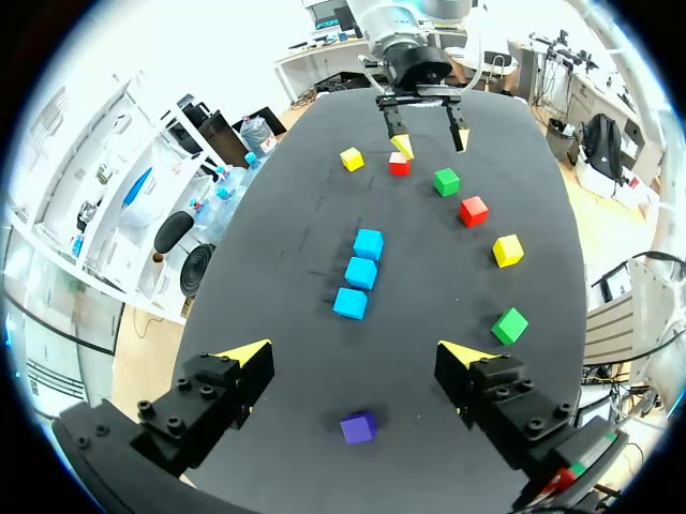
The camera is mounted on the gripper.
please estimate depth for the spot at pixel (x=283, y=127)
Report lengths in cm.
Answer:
around 191.8 cm
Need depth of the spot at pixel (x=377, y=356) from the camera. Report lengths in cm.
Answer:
around 25.8 cm
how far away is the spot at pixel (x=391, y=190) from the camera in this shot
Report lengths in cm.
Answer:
around 36.1 cm
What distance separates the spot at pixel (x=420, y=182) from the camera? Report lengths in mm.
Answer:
around 352 mm
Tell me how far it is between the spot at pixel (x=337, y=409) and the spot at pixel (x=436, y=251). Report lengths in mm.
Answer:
around 248 mm
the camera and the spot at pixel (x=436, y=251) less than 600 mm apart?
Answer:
yep
